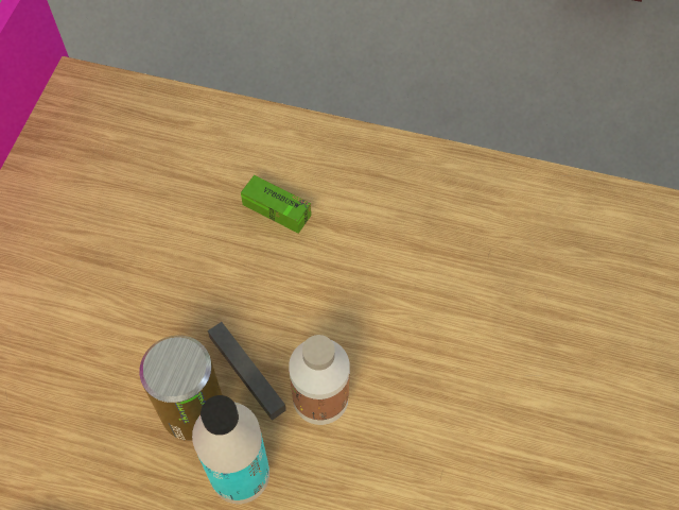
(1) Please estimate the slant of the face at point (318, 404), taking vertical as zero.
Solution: About 0°
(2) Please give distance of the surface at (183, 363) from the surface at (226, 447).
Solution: About 0.104 m
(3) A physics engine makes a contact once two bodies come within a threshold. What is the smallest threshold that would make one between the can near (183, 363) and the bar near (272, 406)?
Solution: About 0.026 m
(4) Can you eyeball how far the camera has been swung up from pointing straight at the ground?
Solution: About 29°
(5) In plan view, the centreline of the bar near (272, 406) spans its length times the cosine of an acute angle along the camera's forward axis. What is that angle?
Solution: About 38°
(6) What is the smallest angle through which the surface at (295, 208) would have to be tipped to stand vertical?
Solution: About 90°
